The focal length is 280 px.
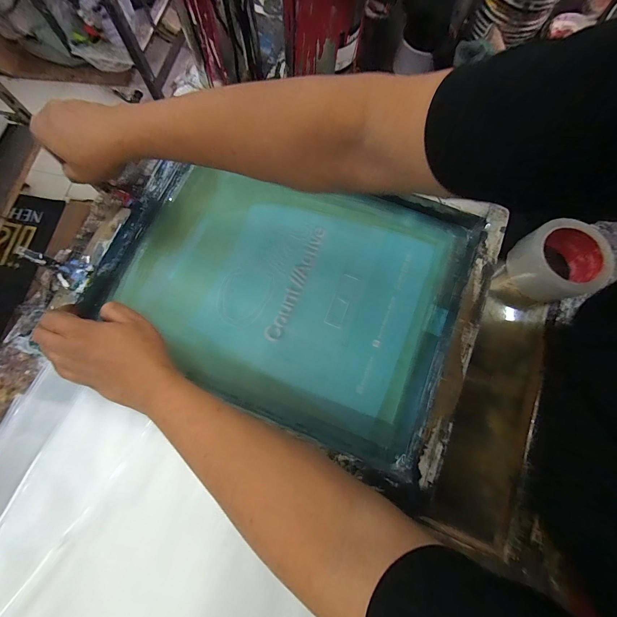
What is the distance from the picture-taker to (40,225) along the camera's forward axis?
1336mm

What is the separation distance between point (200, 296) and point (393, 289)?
0.885 ft

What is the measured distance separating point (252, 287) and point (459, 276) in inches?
11.54

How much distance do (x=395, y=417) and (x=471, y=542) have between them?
0.524ft

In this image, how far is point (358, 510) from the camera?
217 millimetres

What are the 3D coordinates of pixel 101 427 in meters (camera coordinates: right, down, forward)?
(-0.270, 0.156, 0.365)

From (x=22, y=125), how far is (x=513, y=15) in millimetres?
1312

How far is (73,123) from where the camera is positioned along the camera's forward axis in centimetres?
27.7

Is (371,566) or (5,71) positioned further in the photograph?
(5,71)

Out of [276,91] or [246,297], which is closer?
[276,91]

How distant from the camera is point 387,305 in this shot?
38.7 cm

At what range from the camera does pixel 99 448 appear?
356 mm

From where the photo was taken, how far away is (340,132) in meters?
0.21

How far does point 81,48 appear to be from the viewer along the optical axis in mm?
1272

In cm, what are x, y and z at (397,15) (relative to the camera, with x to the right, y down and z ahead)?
(13.3, -43.5, 41.5)

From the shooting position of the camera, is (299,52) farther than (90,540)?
Yes

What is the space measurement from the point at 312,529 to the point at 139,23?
2.10 metres

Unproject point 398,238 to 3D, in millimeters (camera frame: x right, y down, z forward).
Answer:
(132, -102, 412)

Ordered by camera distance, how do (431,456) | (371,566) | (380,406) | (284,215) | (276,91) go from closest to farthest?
(371,566)
(276,91)
(431,456)
(380,406)
(284,215)

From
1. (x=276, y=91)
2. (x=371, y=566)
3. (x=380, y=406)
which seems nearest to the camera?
(x=371, y=566)

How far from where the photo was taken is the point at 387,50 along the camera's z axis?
1.543ft

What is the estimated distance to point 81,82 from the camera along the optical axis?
4.954 ft

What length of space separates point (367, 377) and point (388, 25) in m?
0.53
